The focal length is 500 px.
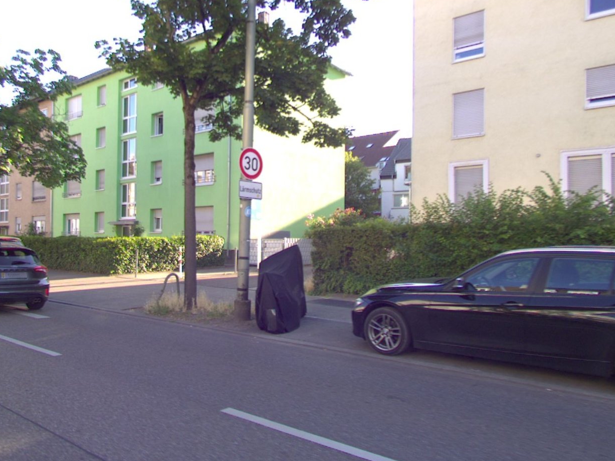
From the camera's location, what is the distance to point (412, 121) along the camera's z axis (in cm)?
1933

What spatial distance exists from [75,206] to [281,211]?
16.0 metres

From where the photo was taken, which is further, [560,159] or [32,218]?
[32,218]

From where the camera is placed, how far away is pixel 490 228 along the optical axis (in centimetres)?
1005

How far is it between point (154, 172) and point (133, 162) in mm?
2275

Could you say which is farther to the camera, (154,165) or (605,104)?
(154,165)

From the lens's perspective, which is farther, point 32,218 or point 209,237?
point 32,218

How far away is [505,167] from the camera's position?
17.5 metres

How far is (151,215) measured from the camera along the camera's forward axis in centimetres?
2822

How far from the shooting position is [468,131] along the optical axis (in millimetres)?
18267

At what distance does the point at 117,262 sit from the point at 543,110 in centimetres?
1570

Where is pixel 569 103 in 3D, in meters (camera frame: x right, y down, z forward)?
(8.01, -3.82, 16.44)

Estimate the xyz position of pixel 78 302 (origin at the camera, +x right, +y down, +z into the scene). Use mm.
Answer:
(-4899, 1495, 10144)

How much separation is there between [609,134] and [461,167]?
4362 millimetres

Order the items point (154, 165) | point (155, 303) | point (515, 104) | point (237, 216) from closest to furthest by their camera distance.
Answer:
1. point (155, 303)
2. point (515, 104)
3. point (237, 216)
4. point (154, 165)

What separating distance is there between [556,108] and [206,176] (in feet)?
52.4

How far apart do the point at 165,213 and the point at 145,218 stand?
1938 millimetres

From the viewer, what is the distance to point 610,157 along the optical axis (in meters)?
15.9

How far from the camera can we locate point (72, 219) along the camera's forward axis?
3393cm

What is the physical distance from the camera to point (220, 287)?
1428 centimetres

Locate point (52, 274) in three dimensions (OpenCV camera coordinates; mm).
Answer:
(-5004, 851, 9279)

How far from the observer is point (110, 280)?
16.1 m

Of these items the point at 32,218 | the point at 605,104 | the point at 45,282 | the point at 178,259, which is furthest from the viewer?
the point at 32,218
